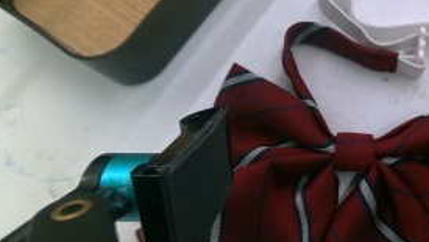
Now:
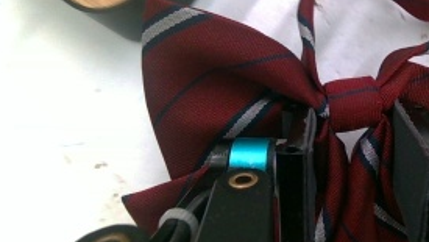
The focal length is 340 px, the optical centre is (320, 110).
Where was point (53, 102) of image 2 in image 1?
[44, 140]
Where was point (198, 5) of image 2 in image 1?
[184, 53]
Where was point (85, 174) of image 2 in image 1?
hidden
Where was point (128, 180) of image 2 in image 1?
hidden
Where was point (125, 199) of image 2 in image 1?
hidden
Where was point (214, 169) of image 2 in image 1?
on the gripper
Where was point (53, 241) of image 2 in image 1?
out of view
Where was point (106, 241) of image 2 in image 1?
on the gripper
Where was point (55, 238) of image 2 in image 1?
out of view
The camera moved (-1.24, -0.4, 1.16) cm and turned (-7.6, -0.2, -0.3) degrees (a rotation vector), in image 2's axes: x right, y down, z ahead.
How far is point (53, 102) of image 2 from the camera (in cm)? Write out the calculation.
Same point in image 1: (44, 140)
Lens distortion: small
Corrected for the turn = (44, 140) rotated by (7.6, 0.2, 0.3) degrees = (47, 93)
Disparity in y = 93 - 102 = -9 px, too small to triangulate
Depth by eye ≈ 15.0 cm
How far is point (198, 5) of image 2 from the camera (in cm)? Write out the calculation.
Same point in image 1: (184, 53)
Lens distortion: small
Corrected for the turn = (184, 53) rotated by (7.6, 0.2, 0.3) degrees = (181, 5)
Disparity in x = 181 - 198 = -17 px
Pixels from centre = 181 - 320 = -139 px
Depth = (focal length × move right - pixels from centre × move ahead) / disparity = (340 × (-1.24) - (-139) × 1.16) / (-17) = (-421.6 - (-161.24)) / (-17) = -260.36 / (-17) = 15.3 cm
